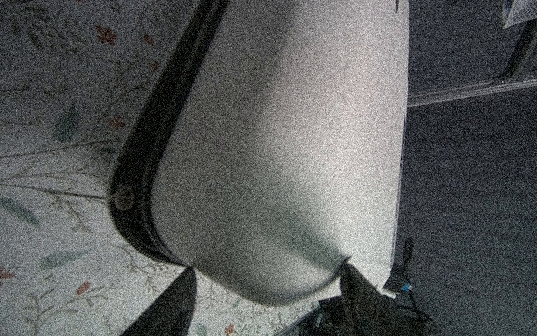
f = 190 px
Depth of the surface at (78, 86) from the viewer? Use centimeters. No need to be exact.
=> Approximately 17 centimeters.
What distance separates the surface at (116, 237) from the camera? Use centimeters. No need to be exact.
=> Approximately 19 centimeters.
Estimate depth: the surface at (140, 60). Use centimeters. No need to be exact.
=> Approximately 21 centimeters.
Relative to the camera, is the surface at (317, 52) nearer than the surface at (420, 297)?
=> Yes.
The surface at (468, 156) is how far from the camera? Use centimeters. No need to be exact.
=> Approximately 63 centimeters.
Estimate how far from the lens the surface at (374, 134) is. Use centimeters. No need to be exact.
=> Approximately 10 centimeters.
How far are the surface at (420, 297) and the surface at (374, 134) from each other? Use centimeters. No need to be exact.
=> Approximately 82 centimeters.
